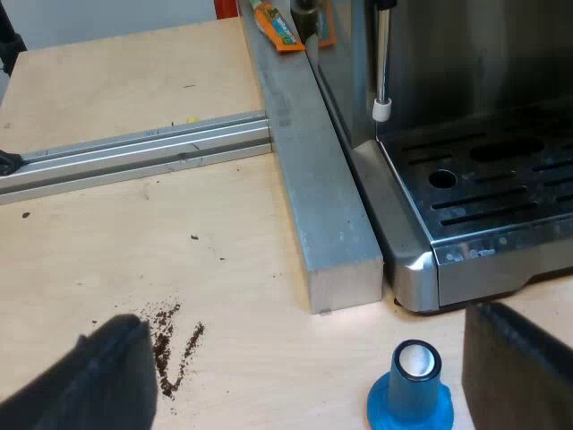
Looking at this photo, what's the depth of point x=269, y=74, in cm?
50.8
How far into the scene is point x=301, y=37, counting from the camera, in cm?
54.5
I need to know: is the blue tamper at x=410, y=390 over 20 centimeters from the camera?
Yes
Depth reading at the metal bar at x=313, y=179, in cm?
40.5
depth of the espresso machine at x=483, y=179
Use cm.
38.2
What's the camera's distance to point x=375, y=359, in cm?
35.8
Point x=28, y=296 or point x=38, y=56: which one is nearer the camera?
point x=28, y=296
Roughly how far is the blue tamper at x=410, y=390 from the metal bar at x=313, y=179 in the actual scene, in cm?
17.9
